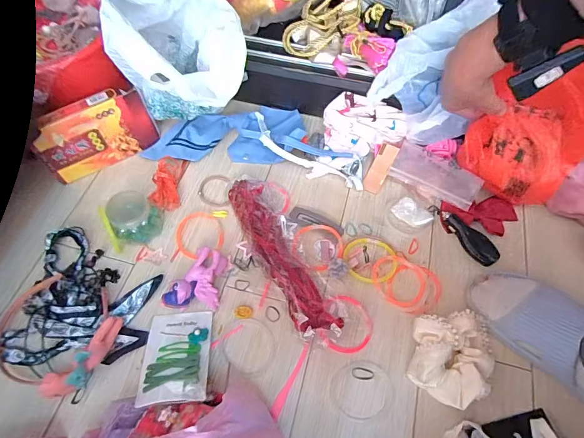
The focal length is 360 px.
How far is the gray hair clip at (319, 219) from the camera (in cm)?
53.1
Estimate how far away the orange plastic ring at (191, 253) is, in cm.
51.9
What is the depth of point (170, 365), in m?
0.411
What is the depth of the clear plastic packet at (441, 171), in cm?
55.1
